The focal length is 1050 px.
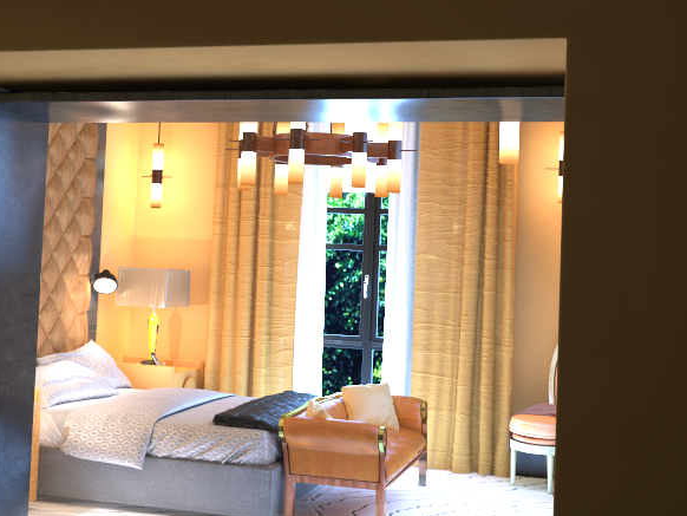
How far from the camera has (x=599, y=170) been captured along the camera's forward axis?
3248mm

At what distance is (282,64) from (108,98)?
860 millimetres

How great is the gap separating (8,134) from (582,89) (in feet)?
8.58

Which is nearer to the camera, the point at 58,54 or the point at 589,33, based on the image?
the point at 589,33

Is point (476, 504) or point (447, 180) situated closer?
point (476, 504)

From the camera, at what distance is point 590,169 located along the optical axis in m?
3.25

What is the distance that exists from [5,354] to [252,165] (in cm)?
207

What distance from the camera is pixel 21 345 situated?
4800 millimetres

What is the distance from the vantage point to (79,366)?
7.15 m

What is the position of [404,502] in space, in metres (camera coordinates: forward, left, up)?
(6.76, -0.38, -1.55)

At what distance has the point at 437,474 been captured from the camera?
781 cm

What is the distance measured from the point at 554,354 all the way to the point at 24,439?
4295mm

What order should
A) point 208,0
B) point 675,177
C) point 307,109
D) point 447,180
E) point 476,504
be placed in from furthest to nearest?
point 447,180 > point 476,504 > point 307,109 > point 208,0 > point 675,177

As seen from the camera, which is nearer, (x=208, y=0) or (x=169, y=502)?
(x=208, y=0)

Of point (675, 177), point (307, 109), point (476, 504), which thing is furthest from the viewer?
point (476, 504)

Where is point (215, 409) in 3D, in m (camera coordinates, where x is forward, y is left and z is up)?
(6.62, 0.81, -0.95)

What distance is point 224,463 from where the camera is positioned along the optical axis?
5.98 m

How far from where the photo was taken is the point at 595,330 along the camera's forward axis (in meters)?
3.24

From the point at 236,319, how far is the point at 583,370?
5.35 metres

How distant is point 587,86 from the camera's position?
128 inches

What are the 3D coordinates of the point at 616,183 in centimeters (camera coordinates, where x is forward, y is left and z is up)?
(324, -83, 23)

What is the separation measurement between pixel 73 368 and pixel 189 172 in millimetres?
2252

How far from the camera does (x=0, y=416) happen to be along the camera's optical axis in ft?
15.3
